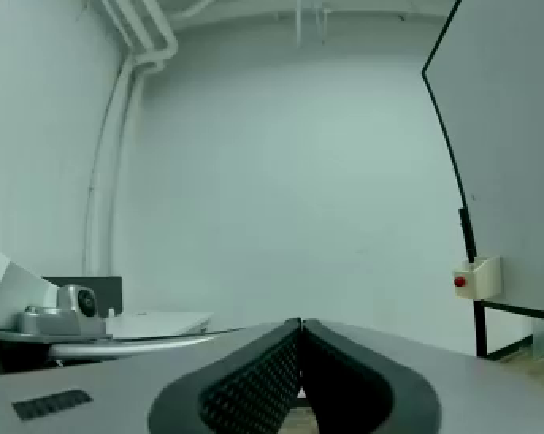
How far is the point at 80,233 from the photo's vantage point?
1.727 m

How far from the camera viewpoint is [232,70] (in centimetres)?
216.0

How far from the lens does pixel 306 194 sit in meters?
1.891

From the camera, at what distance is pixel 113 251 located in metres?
1.857

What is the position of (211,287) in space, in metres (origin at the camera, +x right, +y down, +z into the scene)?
(-0.482, 0.562, 1.885)

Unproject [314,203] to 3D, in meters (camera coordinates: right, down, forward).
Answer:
(0.338, -0.105, 1.872)

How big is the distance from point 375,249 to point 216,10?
9.104 ft

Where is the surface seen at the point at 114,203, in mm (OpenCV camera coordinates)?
(-1352, -96, 1910)

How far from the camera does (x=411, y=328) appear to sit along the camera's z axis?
5.442ft

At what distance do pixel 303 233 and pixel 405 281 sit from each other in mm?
901

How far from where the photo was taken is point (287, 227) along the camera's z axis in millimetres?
1873

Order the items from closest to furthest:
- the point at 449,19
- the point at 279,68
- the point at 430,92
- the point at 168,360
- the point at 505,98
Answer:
1. the point at 168,360
2. the point at 505,98
3. the point at 449,19
4. the point at 430,92
5. the point at 279,68

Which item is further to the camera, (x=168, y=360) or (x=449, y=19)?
(x=449, y=19)

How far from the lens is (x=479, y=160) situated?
0.629 metres

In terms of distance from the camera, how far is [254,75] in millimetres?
2123

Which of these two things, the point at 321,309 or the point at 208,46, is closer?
the point at 321,309

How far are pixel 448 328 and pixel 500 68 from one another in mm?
1991

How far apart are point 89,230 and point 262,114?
5.776 feet

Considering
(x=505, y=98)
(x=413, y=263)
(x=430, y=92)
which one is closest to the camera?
(x=505, y=98)

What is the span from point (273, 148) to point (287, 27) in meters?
1.537

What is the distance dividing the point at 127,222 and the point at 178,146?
0.826m

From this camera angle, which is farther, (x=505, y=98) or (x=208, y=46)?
(x=208, y=46)

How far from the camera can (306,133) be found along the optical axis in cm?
196.7
